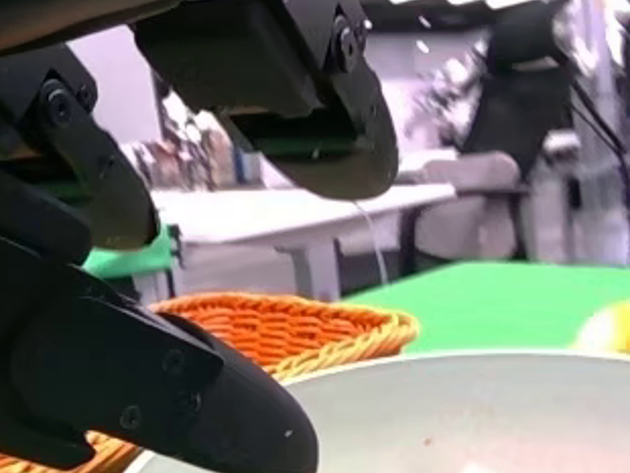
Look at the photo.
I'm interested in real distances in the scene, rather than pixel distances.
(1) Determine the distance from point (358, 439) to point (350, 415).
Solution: 0.9 cm.
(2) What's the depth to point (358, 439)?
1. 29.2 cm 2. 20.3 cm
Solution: 1
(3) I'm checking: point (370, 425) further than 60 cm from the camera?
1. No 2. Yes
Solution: 1
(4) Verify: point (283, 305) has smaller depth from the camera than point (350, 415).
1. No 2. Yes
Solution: 1
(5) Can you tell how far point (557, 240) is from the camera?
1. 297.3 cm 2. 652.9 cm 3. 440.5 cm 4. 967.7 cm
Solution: 1
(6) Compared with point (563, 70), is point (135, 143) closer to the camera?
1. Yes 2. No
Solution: 1
